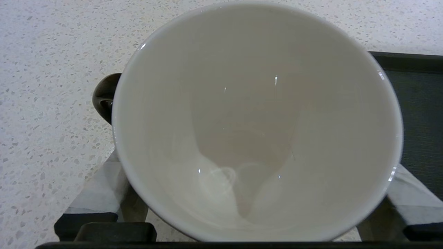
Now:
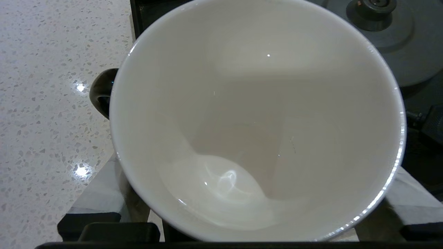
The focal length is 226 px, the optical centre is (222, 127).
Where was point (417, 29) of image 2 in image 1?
out of view
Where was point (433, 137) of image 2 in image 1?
out of view
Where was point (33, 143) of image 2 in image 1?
[231, 165]
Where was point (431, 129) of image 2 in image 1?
out of view
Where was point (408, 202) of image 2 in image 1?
on the gripper
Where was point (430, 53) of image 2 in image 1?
out of view
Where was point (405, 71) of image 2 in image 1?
out of view
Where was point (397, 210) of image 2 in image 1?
on the gripper
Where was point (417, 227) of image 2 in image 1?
on the gripper
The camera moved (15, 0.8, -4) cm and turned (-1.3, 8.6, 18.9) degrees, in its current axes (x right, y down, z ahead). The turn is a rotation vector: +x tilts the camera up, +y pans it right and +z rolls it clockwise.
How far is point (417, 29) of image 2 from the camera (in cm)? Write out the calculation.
Same point in image 1: out of view, so can't triangulate
Estimated depth ≈ 19.0 cm
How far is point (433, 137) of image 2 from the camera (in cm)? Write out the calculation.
Same point in image 1: out of view, so can't triangulate
Estimated depth ≈ 14.8 cm
